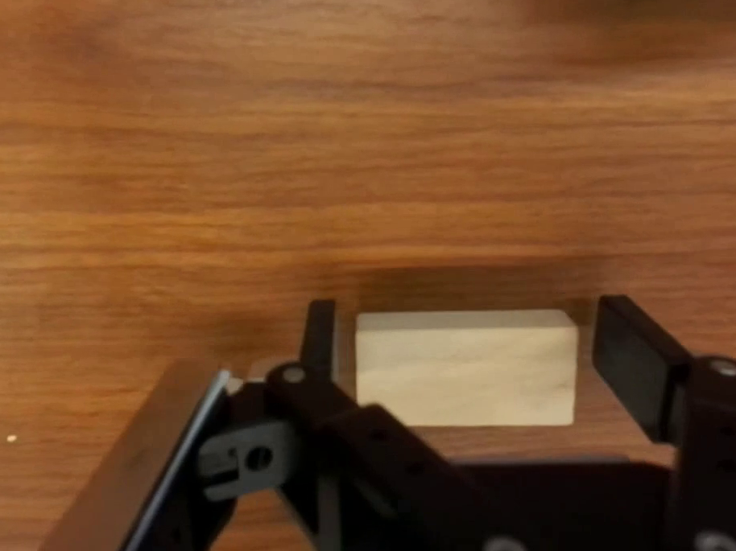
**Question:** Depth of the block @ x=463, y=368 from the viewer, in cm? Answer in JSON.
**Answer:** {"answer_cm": 16.0}

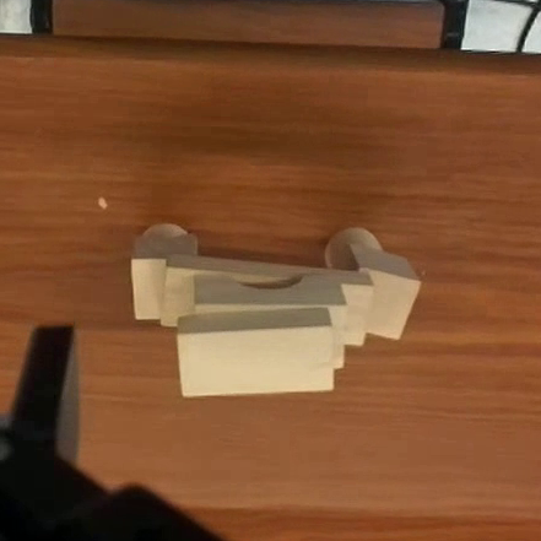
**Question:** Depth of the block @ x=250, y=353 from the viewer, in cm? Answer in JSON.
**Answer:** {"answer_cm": 35.5}

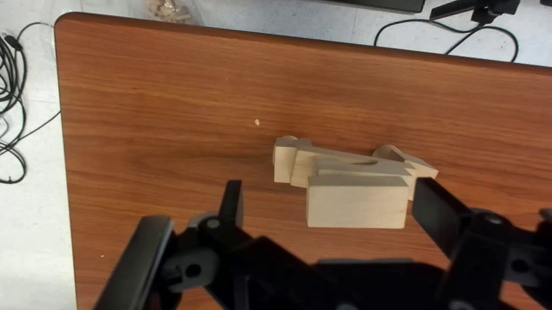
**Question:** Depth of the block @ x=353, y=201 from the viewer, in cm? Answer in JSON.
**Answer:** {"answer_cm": 18.8}

